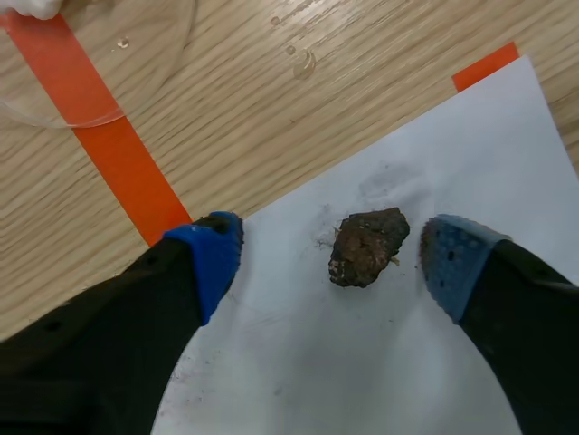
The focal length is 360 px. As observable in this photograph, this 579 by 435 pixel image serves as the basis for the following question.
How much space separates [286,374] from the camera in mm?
133

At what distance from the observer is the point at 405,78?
10.9 centimetres

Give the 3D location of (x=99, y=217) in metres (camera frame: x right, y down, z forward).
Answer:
(-0.071, -0.003, 0.129)

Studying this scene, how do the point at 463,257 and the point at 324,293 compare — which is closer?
the point at 463,257

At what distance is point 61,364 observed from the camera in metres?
0.062

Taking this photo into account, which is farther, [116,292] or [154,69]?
[154,69]

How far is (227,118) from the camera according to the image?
0.117 m

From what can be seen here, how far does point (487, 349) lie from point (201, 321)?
84 millimetres

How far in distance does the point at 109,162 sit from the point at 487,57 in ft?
0.416

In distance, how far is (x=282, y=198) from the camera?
12.0cm

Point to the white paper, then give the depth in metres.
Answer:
(380, 363), 0.128 metres

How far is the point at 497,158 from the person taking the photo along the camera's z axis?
110 mm

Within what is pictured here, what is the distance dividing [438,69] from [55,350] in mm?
119

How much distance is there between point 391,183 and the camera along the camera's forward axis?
0.115 metres

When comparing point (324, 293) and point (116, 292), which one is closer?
point (116, 292)

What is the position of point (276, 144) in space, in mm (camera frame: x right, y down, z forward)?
(-5, -26, 117)

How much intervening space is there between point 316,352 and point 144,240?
7.5cm

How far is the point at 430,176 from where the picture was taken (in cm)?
11.3
